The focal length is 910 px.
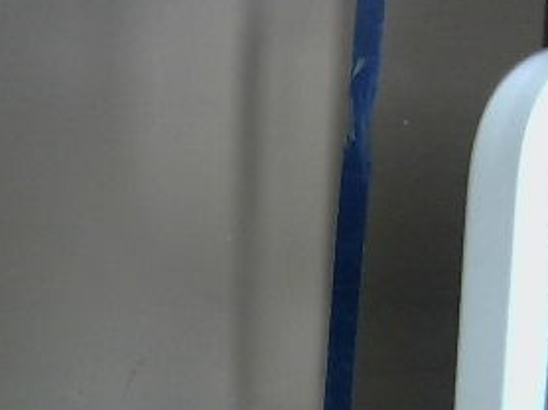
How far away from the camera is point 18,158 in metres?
0.253

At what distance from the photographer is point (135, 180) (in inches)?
10.53

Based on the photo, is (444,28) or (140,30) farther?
(444,28)

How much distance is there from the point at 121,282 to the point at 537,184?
0.472 ft

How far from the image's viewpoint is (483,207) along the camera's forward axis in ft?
0.536

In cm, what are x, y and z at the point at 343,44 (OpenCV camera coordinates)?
(2.1, -5.0, 29.4)

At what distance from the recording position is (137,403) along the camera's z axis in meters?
0.272

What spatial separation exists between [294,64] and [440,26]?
5.3 centimetres

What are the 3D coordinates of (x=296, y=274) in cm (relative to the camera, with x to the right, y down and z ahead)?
(0.7, 2.2, 29.2)

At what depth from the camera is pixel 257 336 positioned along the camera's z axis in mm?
288

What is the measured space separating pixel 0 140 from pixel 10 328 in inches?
2.10

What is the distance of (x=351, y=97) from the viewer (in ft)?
0.971

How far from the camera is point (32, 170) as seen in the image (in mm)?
254

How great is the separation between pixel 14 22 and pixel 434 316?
0.546 feet

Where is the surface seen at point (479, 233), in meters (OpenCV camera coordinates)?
(0.036, 0.005, 0.164)

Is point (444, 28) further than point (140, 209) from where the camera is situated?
Yes

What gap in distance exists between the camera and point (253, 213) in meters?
0.284

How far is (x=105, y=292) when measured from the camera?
26.6cm

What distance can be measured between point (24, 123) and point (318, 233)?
0.325 feet

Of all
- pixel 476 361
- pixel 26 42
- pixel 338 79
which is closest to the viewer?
pixel 476 361

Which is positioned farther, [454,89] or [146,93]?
[454,89]

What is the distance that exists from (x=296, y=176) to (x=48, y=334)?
0.091m

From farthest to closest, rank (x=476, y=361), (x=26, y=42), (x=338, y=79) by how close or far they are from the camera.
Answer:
(x=338, y=79) > (x=26, y=42) > (x=476, y=361)
